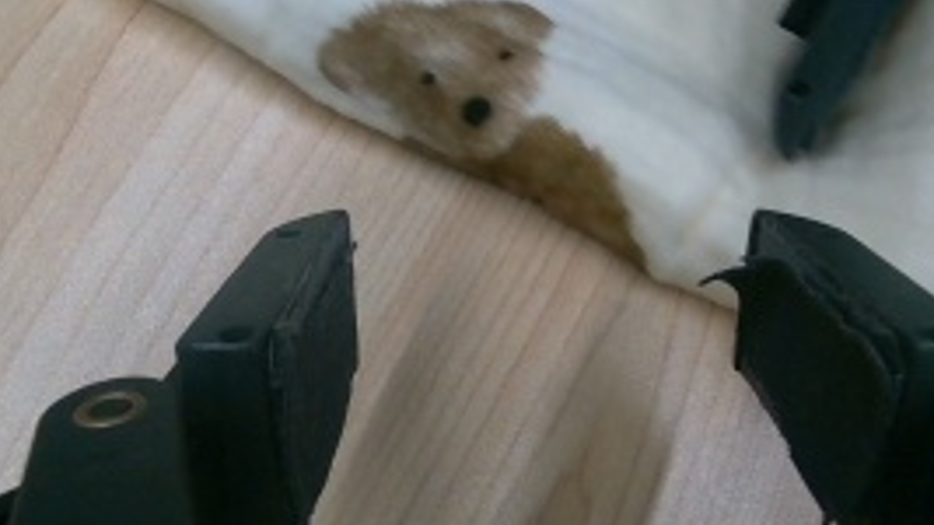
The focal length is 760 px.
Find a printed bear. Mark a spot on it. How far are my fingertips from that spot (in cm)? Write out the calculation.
Where the fingertips would meet: pixel (564, 293), depth ~ 11.2 cm
Printed bear: pixel (432, 61), depth ~ 12.9 cm
Forward = object depth - fingertip depth = 12.9 - 11.2 = 1.7 cm
Right of the fingertips ~ -2.1 cm
Down from the fingertips ~ -3.9 cm
Straight-line distance = sqrt(forward**2 + right**2 + down**2) = sqrt(1.7**2 + (-2.1)**2 + (-3.9)**2) = 4.7 cm
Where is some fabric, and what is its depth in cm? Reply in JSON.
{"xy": [515, 8], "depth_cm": 13.4}
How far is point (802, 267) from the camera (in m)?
0.082
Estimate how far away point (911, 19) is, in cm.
11.2
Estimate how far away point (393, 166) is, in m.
0.134
